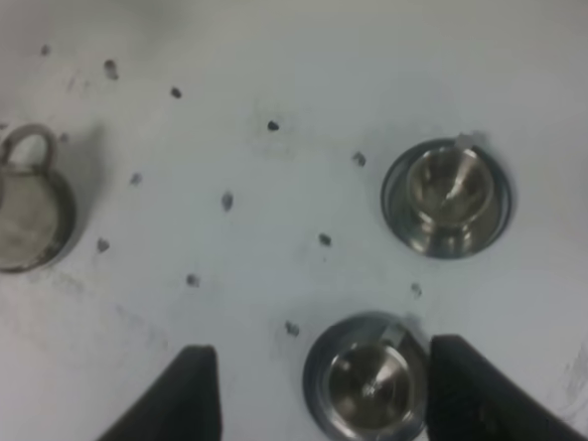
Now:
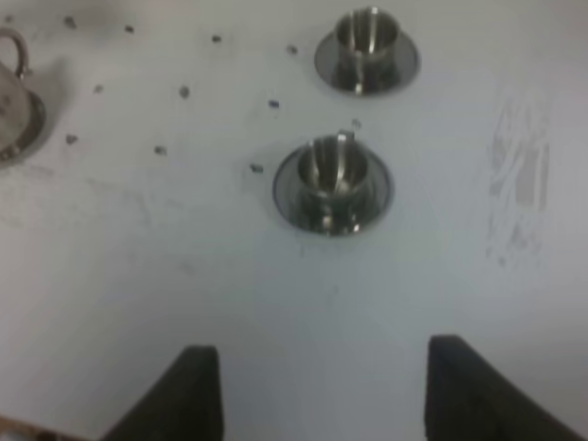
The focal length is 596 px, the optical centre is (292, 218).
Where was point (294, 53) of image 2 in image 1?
[361, 165]
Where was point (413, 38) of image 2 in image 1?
[515, 168]
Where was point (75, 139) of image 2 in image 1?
[107, 246]
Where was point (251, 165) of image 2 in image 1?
[287, 323]
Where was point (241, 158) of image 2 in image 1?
[279, 313]
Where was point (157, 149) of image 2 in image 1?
[189, 279]
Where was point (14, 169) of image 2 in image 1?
[44, 274]
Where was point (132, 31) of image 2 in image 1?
[179, 96]
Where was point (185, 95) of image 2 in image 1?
[227, 207]
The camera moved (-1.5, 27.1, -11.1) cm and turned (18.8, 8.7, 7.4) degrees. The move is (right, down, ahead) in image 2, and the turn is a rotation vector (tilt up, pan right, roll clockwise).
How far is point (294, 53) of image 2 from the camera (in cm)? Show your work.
Match in image 1: (361, 165)
Lens distortion: small
Corrected for the turn = (361, 165) rotated by (-18.8, -8.7, -7.4) degrees = (276, 360)
Parallax in y = 360 - 53 = 307 px
Pixels from centre = 360 - 218 = 142 px
Depth = (focal length × move down - pixels from centre × move ahead) / parallax = (596 × 27.1 - 142 × (-11.1)) / 307 = (16151.6 - (-1576.2)) / 307 = 17727.8 / 307 = 57.7 cm
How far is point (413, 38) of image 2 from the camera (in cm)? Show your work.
Match in image 1: (515, 168)
Lens distortion: small
Corrected for the turn = (515, 168) rotated by (-18.8, -8.7, -7.4) degrees = (424, 342)
Parallax in y = 342 - 38 = 304 px
Pixels from centre = 342 - 218 = 124 px
Depth = (focal length × move down - pixels from centre × move ahead) / parallax = (596 × 27.1 - 124 × (-11.1)) / 304 = (16151.6 - (-1376.4)) / 304 = 17528 / 304 = 57.7 cm
